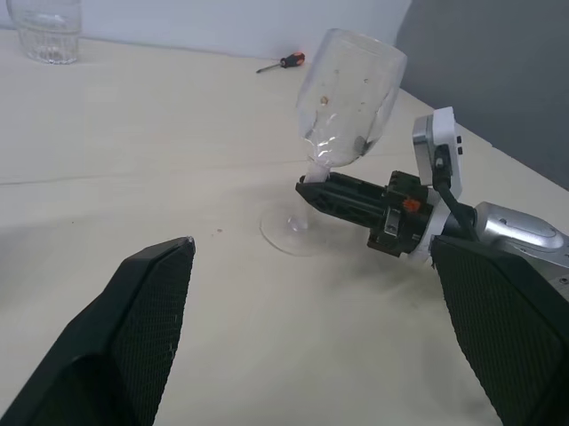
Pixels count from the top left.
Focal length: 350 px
Is point (524, 285) less than 0.1 meters from the camera? True or false? true
Point (121, 269) and point (408, 330): how much farther off is the second one in meters? 0.210
what depth is point (423, 126) at
Measure in meters. 0.227
How far is point (393, 76) from me, looking through this camera in meters? 0.240
Estimate the distance between the camera and point (75, 320). Measure in meters. 0.063
What depth does the camera see point (362, 298) at in meters? 0.298
dist point (524, 285) to point (121, 269) in meters? 0.082
